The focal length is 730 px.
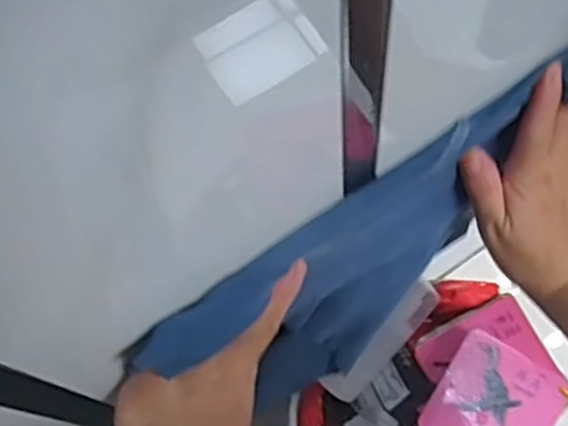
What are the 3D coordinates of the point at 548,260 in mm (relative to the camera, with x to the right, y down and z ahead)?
(160, 29, 429)

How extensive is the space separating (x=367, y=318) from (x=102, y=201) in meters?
0.244

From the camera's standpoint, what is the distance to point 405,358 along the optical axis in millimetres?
586

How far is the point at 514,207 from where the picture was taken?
42.5 cm

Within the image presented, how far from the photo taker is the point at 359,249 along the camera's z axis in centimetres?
43.2

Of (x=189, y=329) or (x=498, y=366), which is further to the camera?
(x=498, y=366)

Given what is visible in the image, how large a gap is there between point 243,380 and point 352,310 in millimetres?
97

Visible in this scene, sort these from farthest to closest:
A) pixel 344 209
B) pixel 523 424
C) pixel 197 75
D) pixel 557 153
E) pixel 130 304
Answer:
pixel 523 424
pixel 557 153
pixel 344 209
pixel 130 304
pixel 197 75

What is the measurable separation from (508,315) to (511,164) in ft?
0.635

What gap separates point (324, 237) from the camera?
37.4 centimetres

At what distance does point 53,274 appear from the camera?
0.288 metres

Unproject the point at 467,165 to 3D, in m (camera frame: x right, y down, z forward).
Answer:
(0.108, -0.028, 0.424)

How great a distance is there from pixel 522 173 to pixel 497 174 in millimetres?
14

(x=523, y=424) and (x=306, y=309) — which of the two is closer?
(x=306, y=309)

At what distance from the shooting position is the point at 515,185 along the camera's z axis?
0.426 m

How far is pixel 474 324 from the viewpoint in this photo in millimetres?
580

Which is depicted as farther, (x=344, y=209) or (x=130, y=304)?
(x=344, y=209)

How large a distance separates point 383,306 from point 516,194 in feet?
0.389

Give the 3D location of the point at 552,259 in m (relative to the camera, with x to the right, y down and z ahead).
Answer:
(0.163, 0.028, 0.430)

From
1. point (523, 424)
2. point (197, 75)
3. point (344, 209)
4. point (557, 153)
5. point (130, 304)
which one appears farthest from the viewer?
point (523, 424)

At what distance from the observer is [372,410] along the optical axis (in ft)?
1.888

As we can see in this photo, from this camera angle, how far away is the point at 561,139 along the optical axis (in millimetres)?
417

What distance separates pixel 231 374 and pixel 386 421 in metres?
0.212
